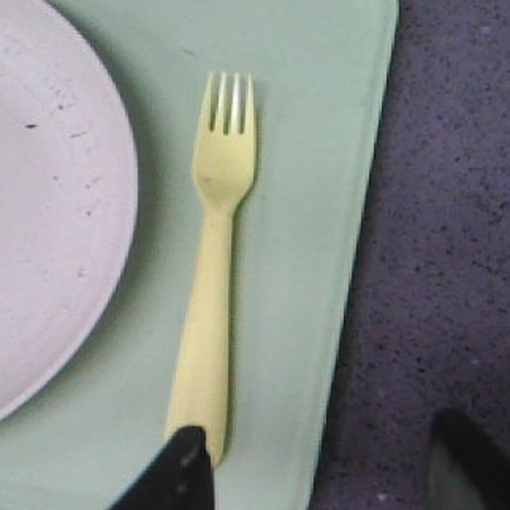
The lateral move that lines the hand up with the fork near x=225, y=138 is 4.0 cm left.
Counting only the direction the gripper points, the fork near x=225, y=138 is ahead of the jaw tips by 21.7 cm.
